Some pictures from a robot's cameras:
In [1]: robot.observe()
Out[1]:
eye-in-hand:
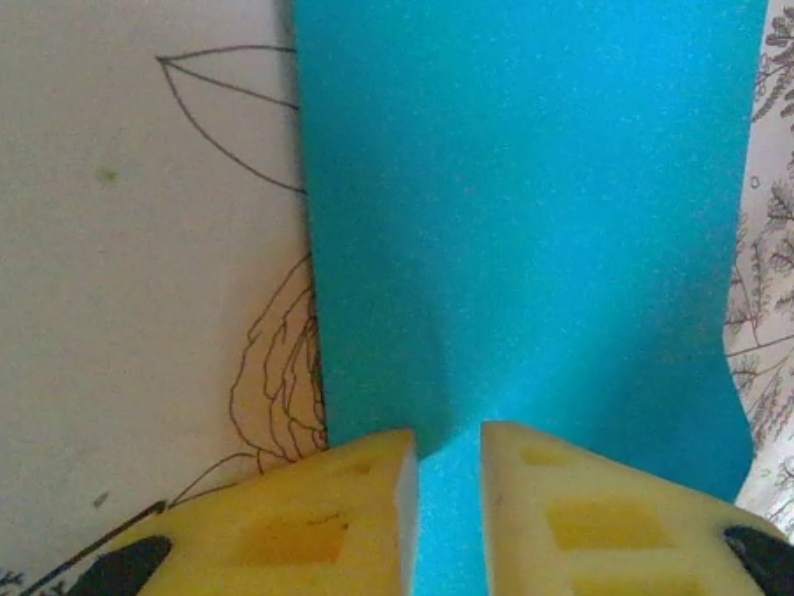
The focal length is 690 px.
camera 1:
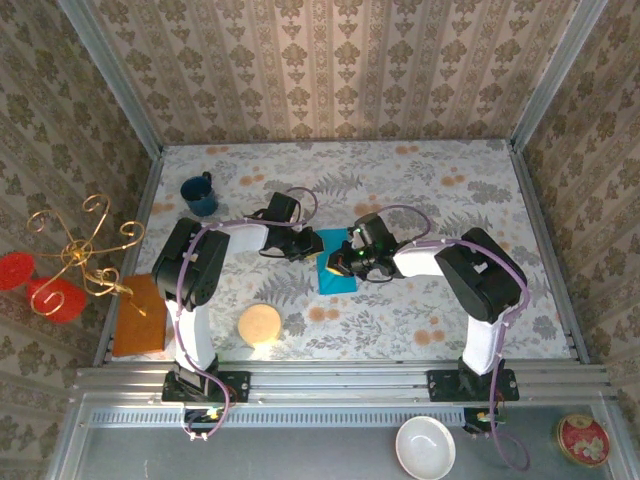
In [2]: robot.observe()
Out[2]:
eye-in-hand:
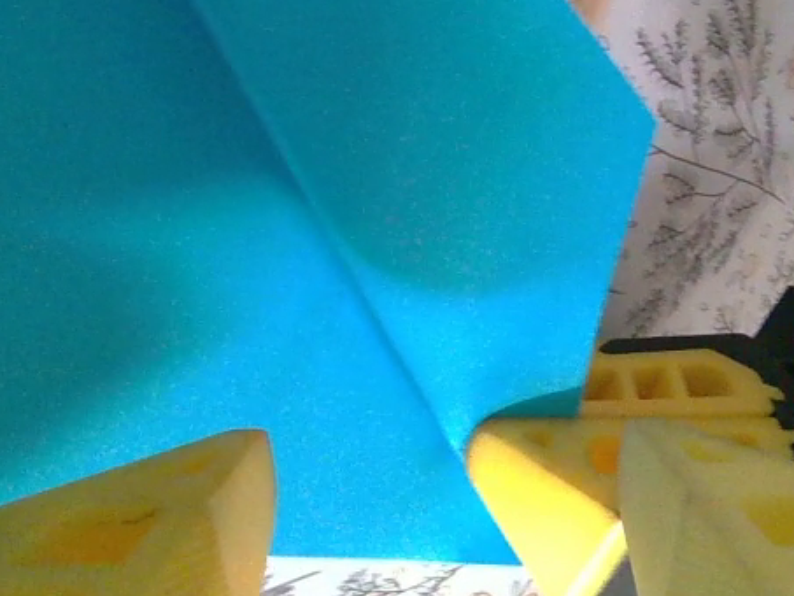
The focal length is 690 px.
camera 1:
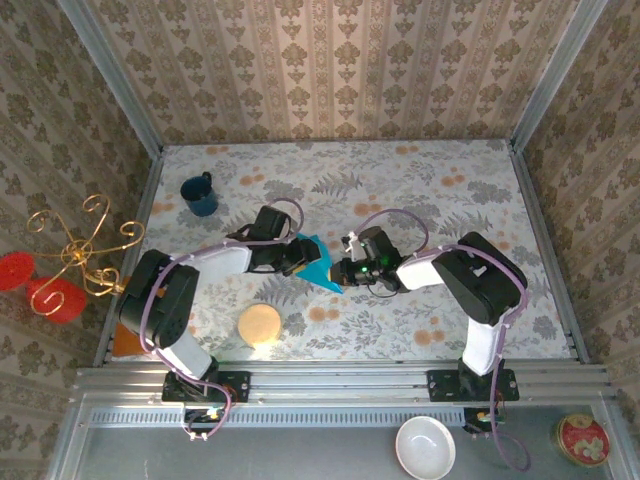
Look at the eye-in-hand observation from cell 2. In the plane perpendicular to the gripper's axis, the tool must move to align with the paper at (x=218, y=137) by 3 centimeters left and 4 centimeters up.
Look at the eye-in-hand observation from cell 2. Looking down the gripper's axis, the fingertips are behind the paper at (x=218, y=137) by 3 centimeters.
